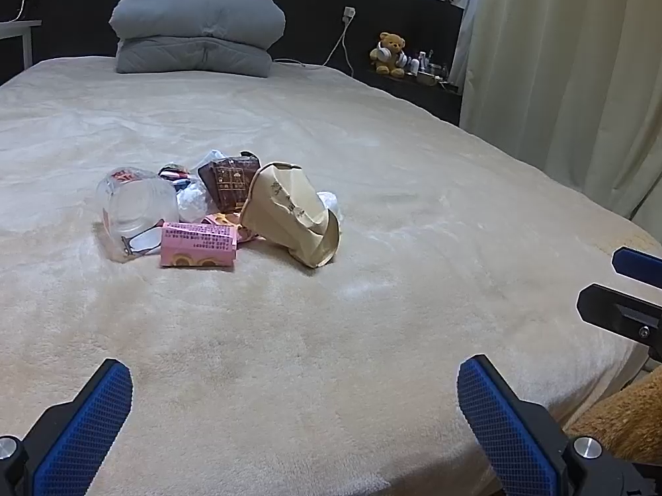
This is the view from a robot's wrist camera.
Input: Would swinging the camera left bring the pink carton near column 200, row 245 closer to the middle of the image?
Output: yes
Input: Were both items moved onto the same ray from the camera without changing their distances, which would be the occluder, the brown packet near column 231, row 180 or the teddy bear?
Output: the brown packet
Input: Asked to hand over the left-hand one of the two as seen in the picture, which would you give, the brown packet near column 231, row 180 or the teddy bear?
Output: the brown packet
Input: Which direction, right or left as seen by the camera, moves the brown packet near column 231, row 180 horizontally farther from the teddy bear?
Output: left
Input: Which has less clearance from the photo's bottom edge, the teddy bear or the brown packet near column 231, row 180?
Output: the brown packet
